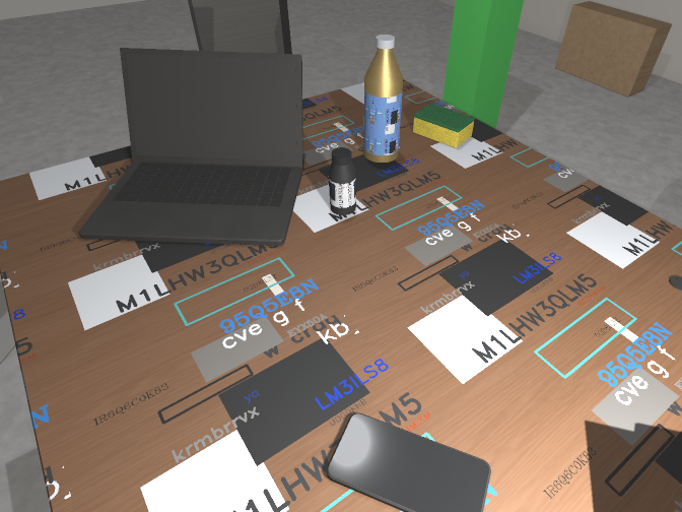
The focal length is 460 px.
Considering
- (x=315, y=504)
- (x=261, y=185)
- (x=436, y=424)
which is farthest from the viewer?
(x=261, y=185)

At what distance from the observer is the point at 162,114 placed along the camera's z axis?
819 millimetres

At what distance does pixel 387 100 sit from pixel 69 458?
64.5 cm

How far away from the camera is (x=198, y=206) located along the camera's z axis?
0.744 metres

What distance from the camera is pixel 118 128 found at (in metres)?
2.517

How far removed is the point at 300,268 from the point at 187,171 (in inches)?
12.30

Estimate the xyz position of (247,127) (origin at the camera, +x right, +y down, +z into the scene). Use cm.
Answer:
(-16.0, -22.3, 81.2)

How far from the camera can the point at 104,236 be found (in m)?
0.701

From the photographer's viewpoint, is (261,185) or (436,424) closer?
(436,424)

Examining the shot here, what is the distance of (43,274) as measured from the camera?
65.8cm

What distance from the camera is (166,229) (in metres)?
0.705

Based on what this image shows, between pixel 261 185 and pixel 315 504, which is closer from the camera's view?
pixel 315 504

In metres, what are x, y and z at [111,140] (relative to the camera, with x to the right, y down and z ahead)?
(-1.150, -0.582, 2.423)

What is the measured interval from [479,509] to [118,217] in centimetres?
63.0

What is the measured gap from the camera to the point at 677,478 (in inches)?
16.62

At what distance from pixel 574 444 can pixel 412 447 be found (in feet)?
0.551

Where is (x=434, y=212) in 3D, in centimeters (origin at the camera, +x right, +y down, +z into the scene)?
(15.4, -7.1, 73.8)

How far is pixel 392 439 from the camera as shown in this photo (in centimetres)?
45.8

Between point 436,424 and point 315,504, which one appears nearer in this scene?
point 315,504

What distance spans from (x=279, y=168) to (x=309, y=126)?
18.4cm

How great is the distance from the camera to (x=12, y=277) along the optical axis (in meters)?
0.656

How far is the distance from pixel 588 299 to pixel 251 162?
0.588 metres

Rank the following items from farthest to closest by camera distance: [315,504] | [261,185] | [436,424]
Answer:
[261,185] → [436,424] → [315,504]
